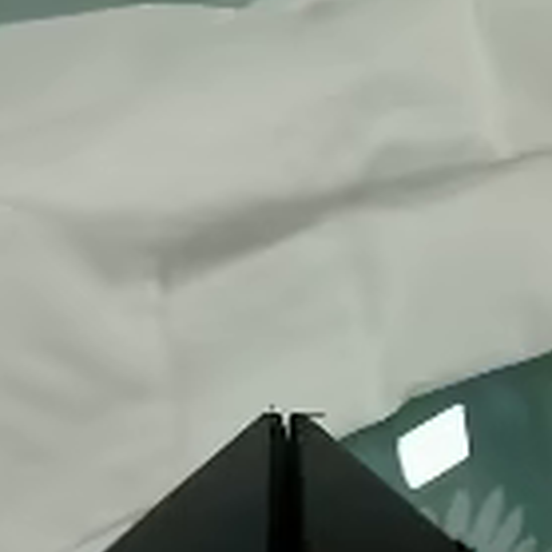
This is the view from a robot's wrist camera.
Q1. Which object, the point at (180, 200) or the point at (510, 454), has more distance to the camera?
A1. the point at (510, 454)

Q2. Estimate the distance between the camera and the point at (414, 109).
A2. about 13.4 in

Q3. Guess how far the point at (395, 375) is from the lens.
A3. about 13.6 in

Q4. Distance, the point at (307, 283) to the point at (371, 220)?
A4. about 1.4 in

